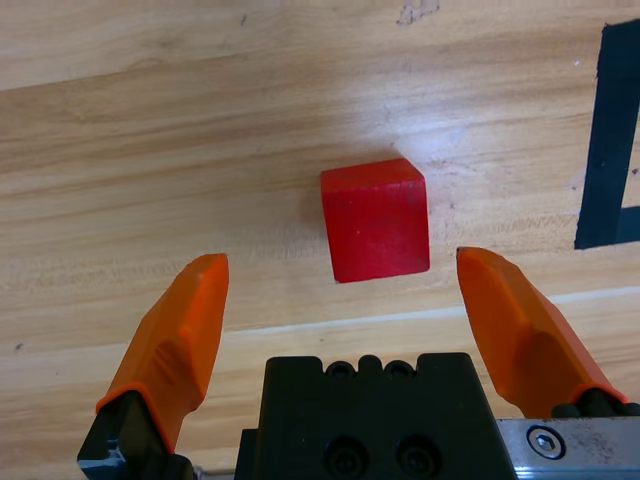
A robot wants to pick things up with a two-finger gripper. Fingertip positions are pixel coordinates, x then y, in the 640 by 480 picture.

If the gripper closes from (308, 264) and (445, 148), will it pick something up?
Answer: Yes

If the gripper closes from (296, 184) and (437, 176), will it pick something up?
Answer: Yes

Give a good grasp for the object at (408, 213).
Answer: [[303, 219], [436, 200]]

